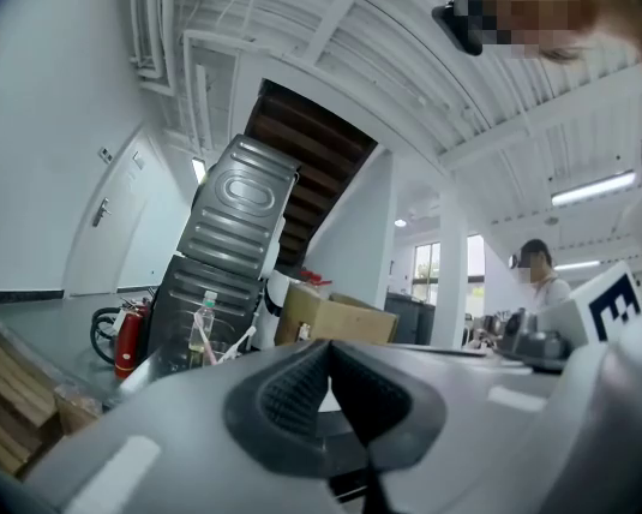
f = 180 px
Where in the image can you see a small bottle?
=> (209, 312)
Need to know the nearer one: pixel (375, 88) or pixel (341, 238).
=> pixel (375, 88)
